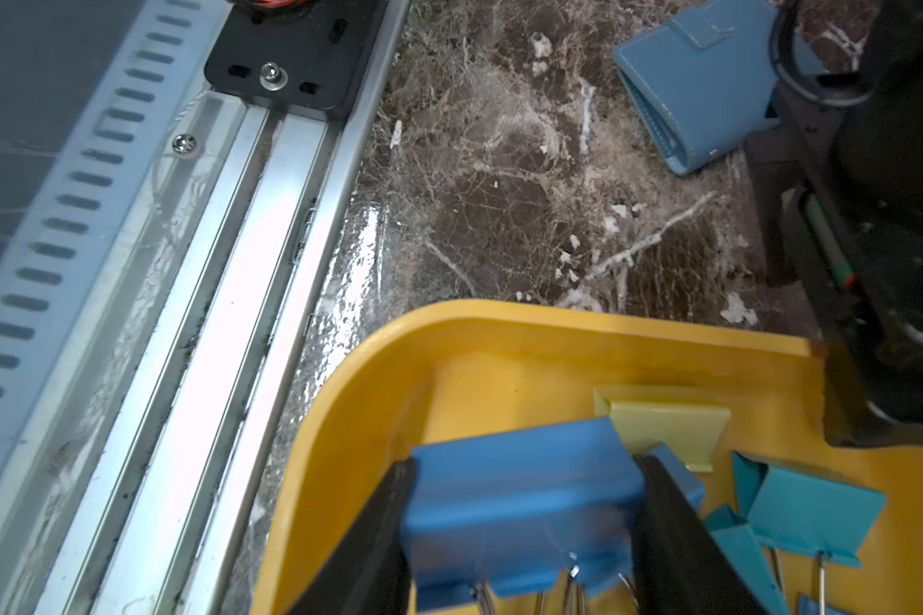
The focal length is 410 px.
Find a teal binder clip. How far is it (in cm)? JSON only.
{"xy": [809, 513], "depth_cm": 16.3}
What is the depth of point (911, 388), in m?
0.103
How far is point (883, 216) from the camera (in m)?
0.110
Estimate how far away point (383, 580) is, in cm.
7.0
